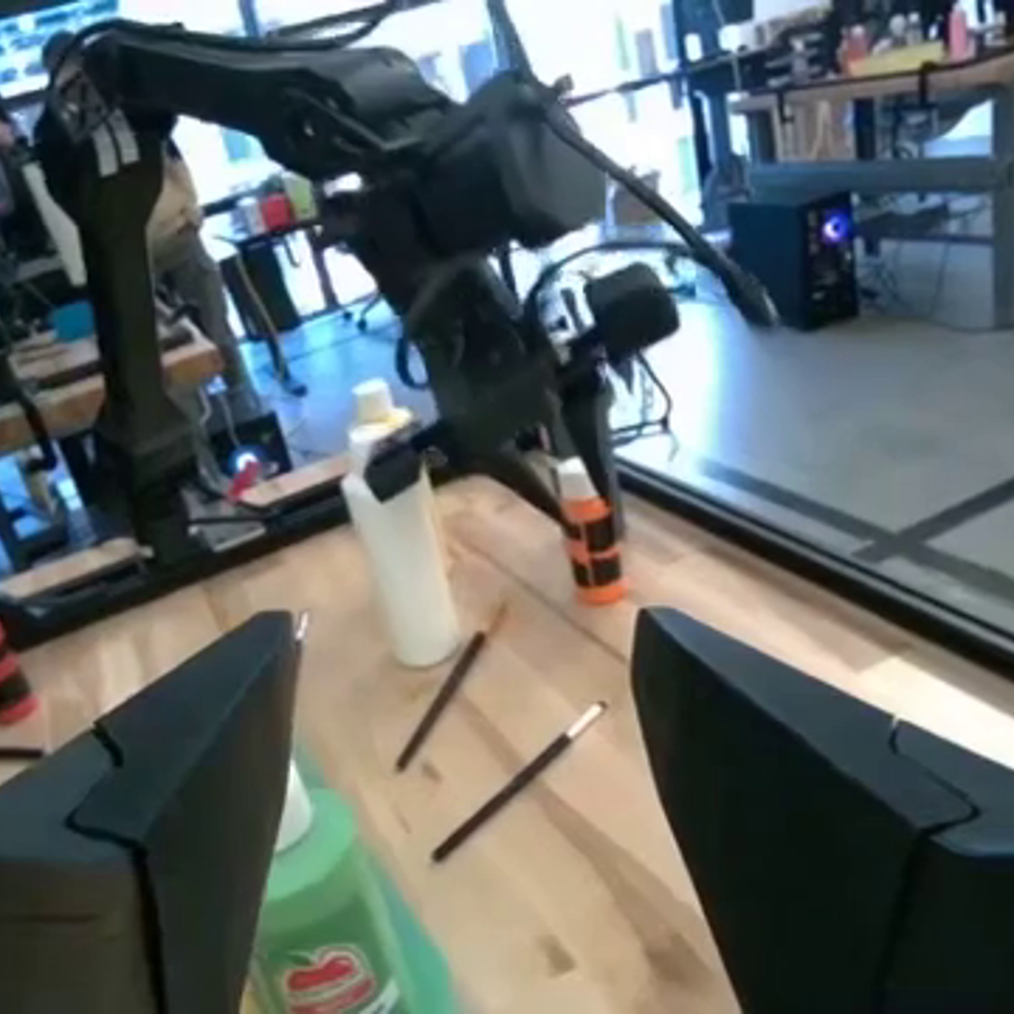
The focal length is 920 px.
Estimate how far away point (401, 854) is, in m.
0.468
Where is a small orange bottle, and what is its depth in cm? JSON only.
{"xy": [592, 547], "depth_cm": 61.5}
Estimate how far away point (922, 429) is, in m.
2.600
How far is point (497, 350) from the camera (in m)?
0.449
